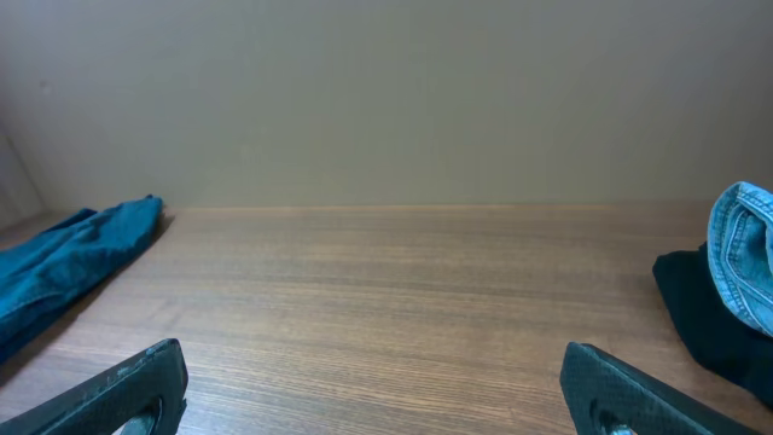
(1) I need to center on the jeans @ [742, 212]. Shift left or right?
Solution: I'm going with right.
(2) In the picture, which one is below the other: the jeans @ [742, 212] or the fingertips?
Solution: The fingertips appear below the jeans @ [742, 212] in the picture.
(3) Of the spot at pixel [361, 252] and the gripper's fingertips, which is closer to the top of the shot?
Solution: The spot at pixel [361, 252] is closer to the top edge than the gripper's fingertips.
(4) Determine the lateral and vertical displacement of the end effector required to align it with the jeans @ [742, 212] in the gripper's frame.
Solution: Go 26.1 cm right and 4.3 cm down.
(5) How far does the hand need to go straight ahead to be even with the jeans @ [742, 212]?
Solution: That'd be 18.9 cm.
